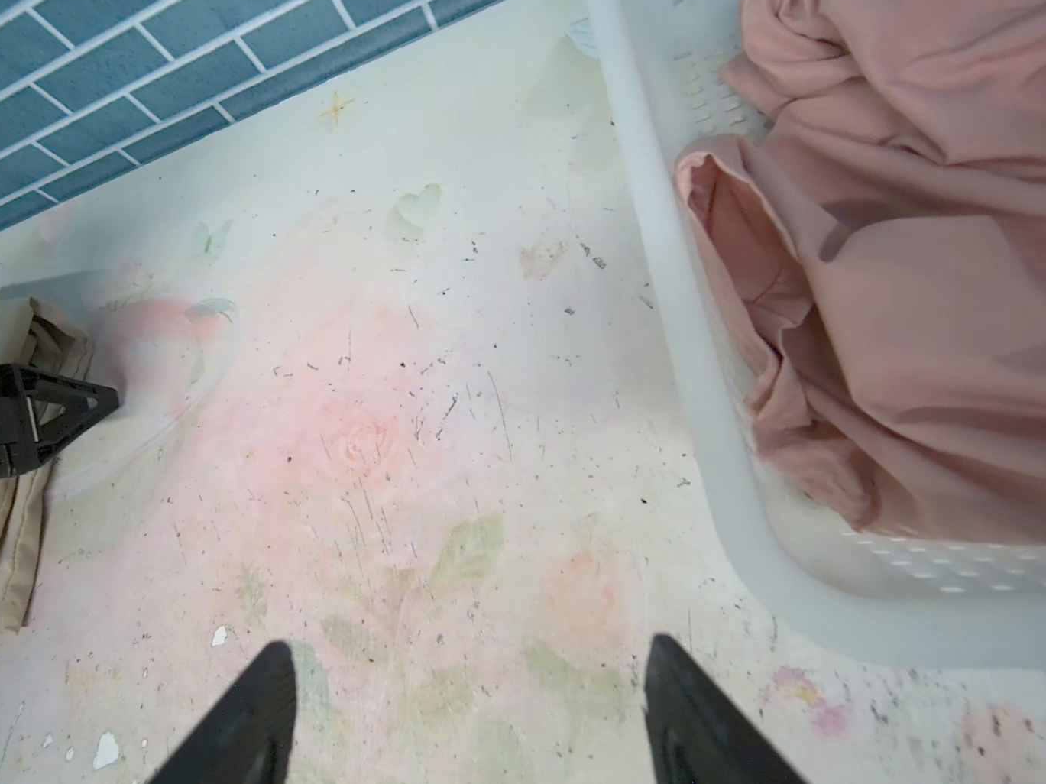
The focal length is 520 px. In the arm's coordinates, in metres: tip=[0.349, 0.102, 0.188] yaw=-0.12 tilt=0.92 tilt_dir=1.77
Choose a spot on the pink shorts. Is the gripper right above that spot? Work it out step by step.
Pink shorts: at (952, 271)
Spot straight below the gripper: (591, 616)
Offset right in the image ≈ 0.138 m
Offset up in the image ≈ 0.100 m
Image right, in the arm's axes = (cos(yaw), sin(yaw)) = (cos(-0.12), sin(-0.12)) = (0.993, -0.120)
Image up, in the arm's axes = (-sin(yaw), cos(yaw)) = (0.120, 0.993)
Move = offset right × image right + offset up × image up = 0.138 × (0.993, -0.120) + 0.100 × (0.120, 0.993) = (0.149, 0.083) m
Target = tip + move = (0.349, 0.102) + (0.149, 0.083) = (0.498, 0.185) m
Distance to move = √(0.149² + 0.083²) = 0.171 m
Lined up (within 0.02 m)? 0.171 ≥ 0.02, so no
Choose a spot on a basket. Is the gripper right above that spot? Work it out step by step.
Basket: at (627, 128)
Spot straight below the gripper: (591, 616)
Offset right in the image ≈ 0.046 m
Offset up in the image ≈ 0.160 m
Image right, in the arm's axes = (cos(yaw), sin(yaw)) = (cos(-0.12), sin(-0.12)) = (0.993, -0.120)
Image up, in the arm's axes = (-sin(yaw), cos(yaw)) = (0.120, 0.993)
Move = offset right × image right + offset up × image up = 0.046 × (0.993, -0.120) + 0.160 × (0.120, 0.993) = (0.065, 0.153) m
Target = tip + move = (0.349, 0.102) + (0.065, 0.153) = (0.414, 0.255) m
Distance to move = √(0.065² + 0.153²) = 0.166 m
Lined up (within 0.02 m)? 0.166 ≥ 0.02, so no
